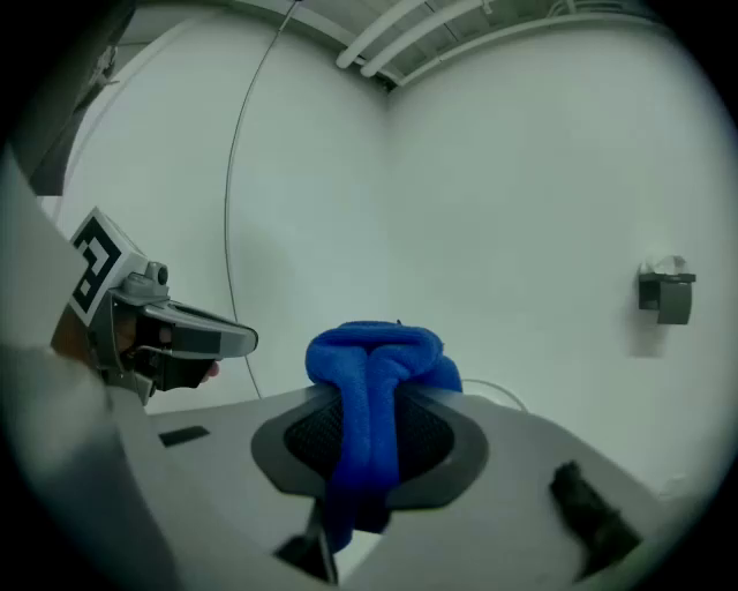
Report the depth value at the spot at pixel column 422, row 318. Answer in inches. 30.2 inches.
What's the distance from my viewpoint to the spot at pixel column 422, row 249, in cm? It's about 75.1 centimeters away.
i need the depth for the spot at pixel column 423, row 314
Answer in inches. I'd estimate 29.9 inches.
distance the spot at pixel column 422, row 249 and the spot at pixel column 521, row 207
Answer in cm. 42.7 centimeters or so.
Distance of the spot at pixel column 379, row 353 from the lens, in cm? Somewhere near 9.8 centimeters.
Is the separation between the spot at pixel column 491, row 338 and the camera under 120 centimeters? Yes
